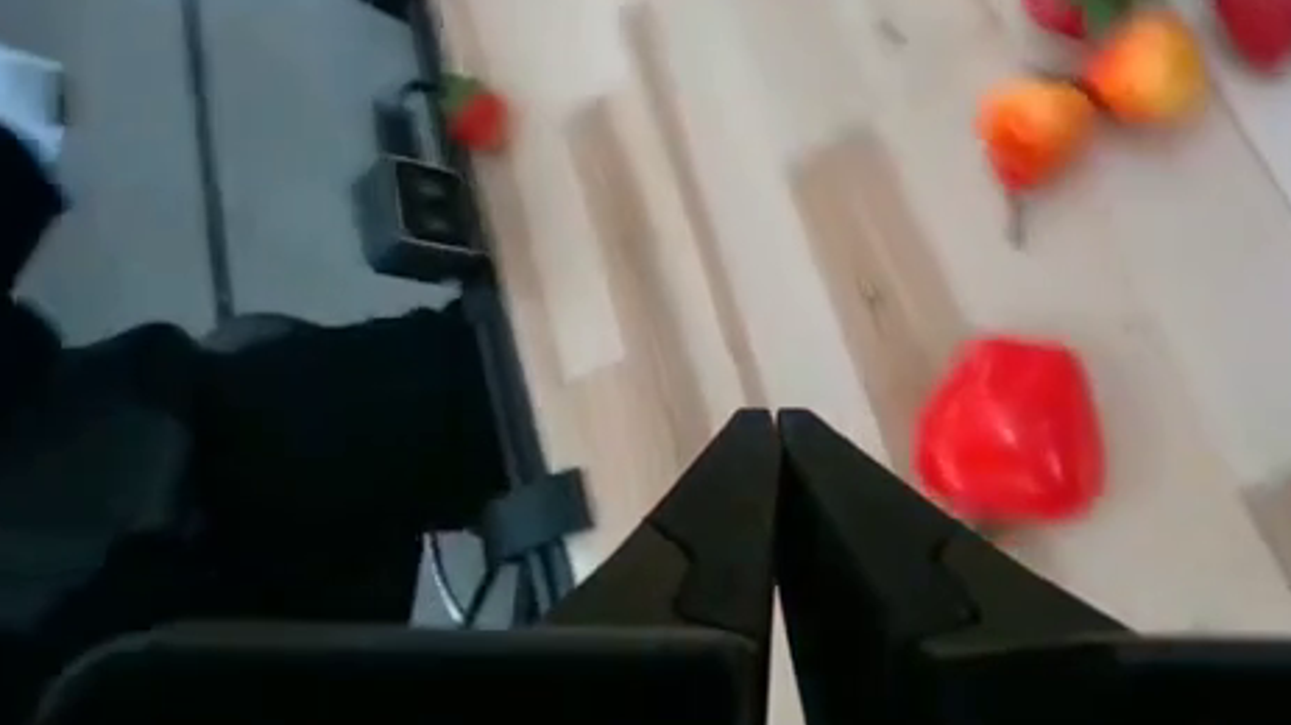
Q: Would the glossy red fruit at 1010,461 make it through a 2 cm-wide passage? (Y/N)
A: N
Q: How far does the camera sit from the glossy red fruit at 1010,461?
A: I'd estimate 25.6 cm.
